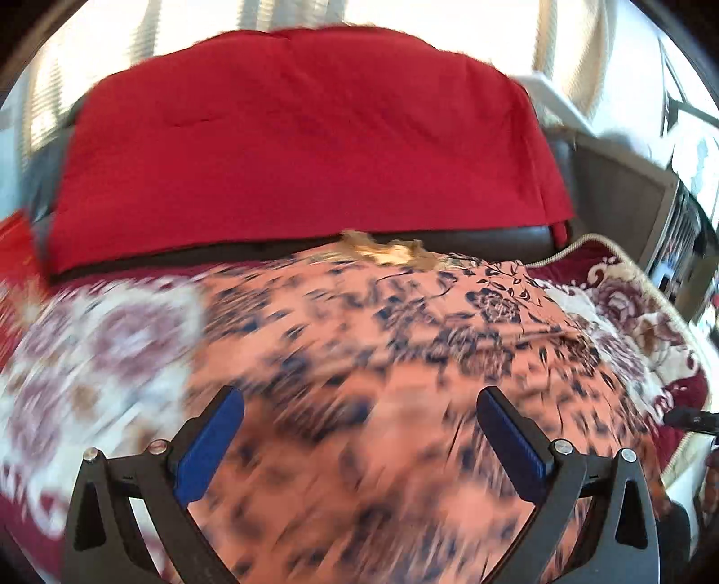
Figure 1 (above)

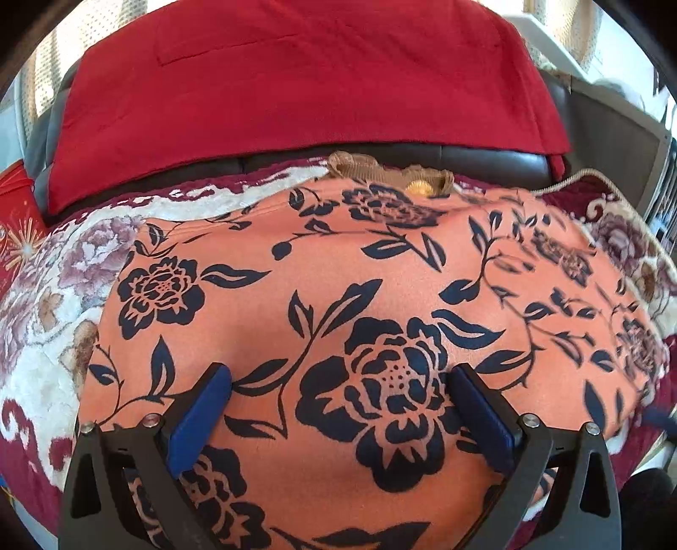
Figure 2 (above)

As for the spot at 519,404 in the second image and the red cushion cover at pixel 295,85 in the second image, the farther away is the red cushion cover at pixel 295,85 in the second image.
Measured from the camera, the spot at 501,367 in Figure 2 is 104 mm away.
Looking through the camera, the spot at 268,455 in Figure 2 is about 80 mm away.
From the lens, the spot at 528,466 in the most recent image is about 43 mm away.
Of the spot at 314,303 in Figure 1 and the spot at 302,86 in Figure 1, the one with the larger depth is the spot at 302,86 in Figure 1.
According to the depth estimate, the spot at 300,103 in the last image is 335 mm from the camera.
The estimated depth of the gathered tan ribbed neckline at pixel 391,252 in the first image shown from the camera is 394 mm.
